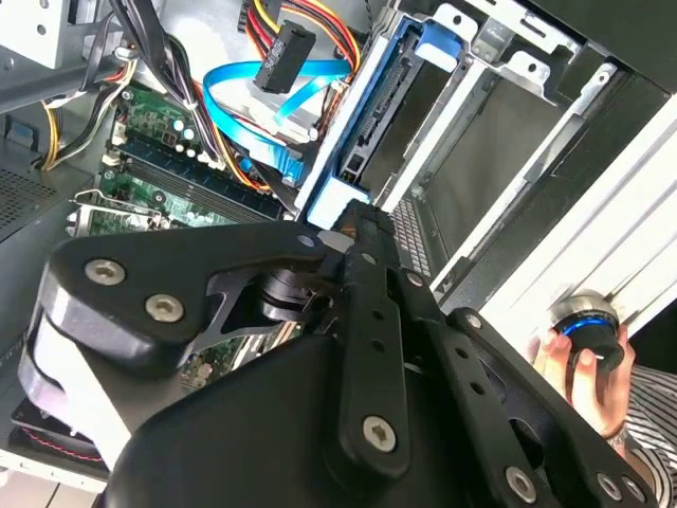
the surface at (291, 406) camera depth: 6.9 cm
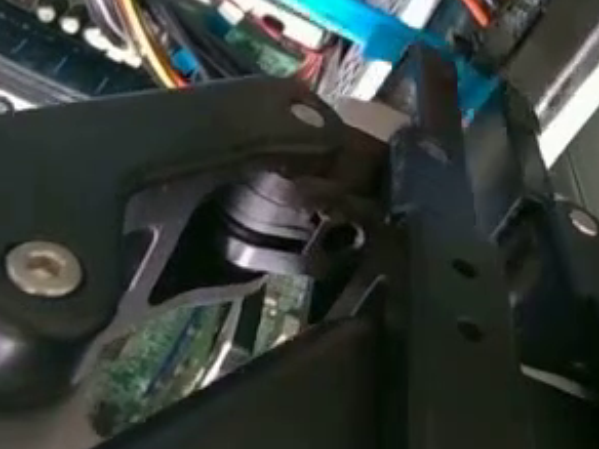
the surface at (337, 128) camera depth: 11.3 cm
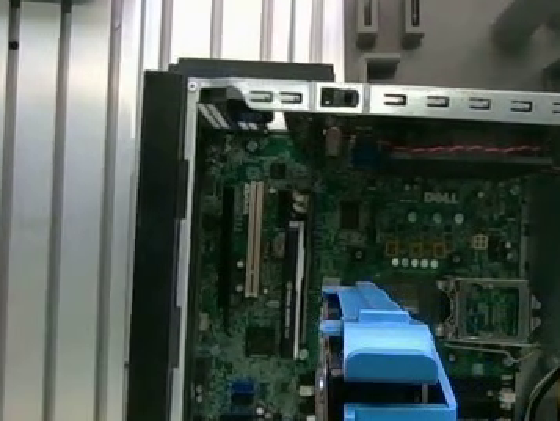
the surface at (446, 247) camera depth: 46.5 cm
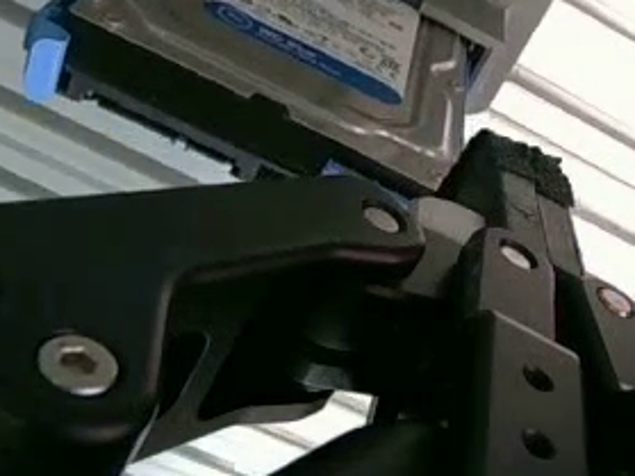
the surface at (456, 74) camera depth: 29.0 cm
